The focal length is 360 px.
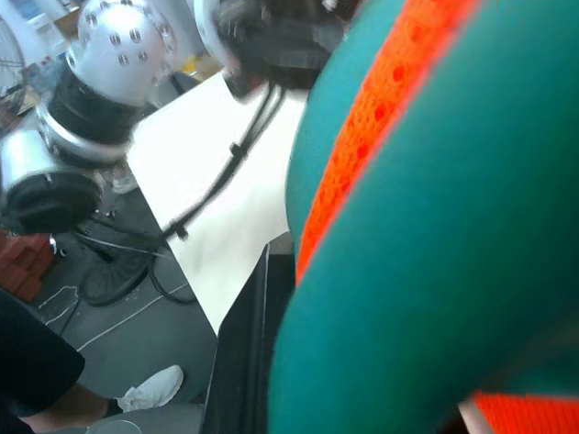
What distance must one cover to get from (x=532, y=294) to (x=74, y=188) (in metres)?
0.266

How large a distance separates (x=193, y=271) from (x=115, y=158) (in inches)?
4.82

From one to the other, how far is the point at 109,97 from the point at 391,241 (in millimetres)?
232

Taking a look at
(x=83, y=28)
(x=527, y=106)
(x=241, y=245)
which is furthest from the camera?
(x=241, y=245)

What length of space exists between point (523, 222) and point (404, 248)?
0.048 feet

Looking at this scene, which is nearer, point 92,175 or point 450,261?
point 450,261

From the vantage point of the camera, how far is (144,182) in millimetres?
496

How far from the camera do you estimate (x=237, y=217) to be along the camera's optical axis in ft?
1.170

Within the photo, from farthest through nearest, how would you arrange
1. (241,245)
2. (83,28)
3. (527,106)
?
(241,245) > (83,28) > (527,106)

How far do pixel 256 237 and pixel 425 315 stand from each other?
283 mm

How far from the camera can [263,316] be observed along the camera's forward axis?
68mm

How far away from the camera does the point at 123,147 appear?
10.01 inches

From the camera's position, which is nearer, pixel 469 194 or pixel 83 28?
pixel 469 194

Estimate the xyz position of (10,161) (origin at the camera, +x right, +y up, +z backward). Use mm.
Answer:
(-183, 36, -234)

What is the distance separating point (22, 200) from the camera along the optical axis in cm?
23.0

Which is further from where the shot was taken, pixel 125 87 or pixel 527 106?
pixel 125 87

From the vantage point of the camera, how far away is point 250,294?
0.072 meters

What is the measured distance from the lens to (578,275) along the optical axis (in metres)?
0.047

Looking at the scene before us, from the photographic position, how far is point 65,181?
9.42 inches

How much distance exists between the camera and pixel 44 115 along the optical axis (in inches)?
9.12

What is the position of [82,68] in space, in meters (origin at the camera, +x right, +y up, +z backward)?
(-0.125, 0.090, -0.215)

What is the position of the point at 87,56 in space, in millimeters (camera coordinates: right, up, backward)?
(-120, 96, -213)

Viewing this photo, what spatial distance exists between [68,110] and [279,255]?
0.715ft
